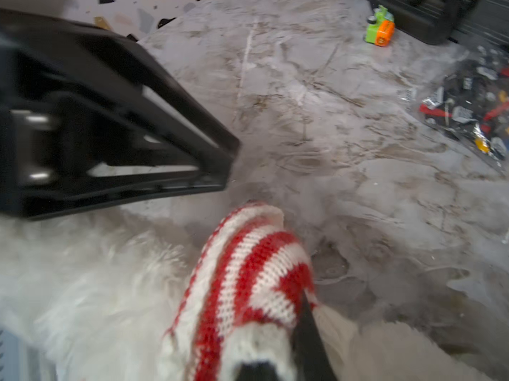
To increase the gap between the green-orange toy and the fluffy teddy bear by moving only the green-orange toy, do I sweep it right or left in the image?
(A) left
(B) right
B
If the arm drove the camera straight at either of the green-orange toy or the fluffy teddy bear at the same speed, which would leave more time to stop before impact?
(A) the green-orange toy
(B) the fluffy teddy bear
A
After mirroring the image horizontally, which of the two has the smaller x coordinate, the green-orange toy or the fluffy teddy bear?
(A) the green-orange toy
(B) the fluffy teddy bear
A
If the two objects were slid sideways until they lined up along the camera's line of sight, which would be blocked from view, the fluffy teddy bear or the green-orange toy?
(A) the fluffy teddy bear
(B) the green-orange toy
B
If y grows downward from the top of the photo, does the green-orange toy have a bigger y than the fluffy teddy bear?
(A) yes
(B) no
B
